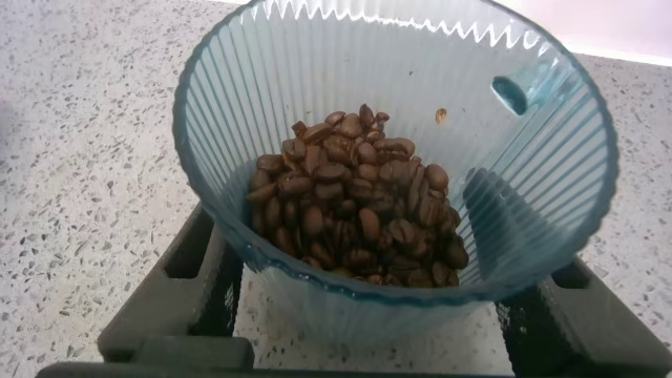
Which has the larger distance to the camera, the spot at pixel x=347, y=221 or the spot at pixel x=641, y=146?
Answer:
The spot at pixel x=641, y=146
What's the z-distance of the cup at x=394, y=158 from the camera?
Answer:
Roughly 0.126 meters
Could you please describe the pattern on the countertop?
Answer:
Speckled with small dark flecks
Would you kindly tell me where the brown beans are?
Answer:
The brown beans are inside the translucent container.
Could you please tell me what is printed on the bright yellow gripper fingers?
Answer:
The gripper fingers are actually dark grey or black rather than bright yellow, and no print can be seen on them.
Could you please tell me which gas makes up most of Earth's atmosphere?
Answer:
Nitrogen
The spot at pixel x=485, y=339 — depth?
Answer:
Roughly 0.146 meters
